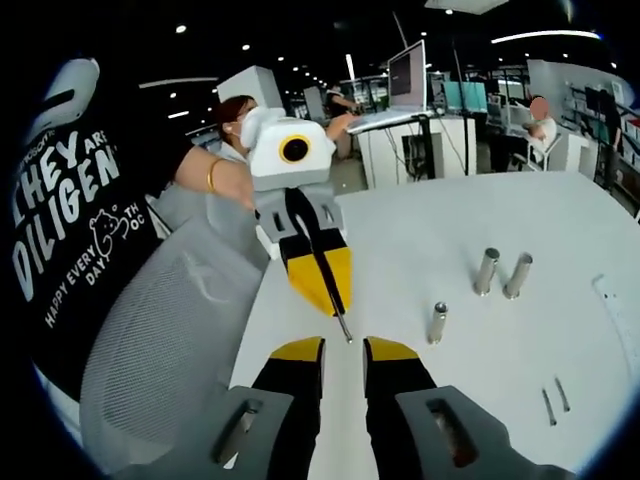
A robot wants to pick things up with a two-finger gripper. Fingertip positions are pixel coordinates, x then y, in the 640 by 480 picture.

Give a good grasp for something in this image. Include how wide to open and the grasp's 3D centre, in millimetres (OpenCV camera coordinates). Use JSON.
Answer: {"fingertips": [[415, 321], [458, 328]], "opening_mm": 46, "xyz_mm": [104, 80, 182]}

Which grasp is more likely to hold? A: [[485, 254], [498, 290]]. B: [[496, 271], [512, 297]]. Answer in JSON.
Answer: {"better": "A", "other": "finger_hits_object"}

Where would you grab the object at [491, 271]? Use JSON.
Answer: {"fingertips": [[472, 266], [501, 276]]}

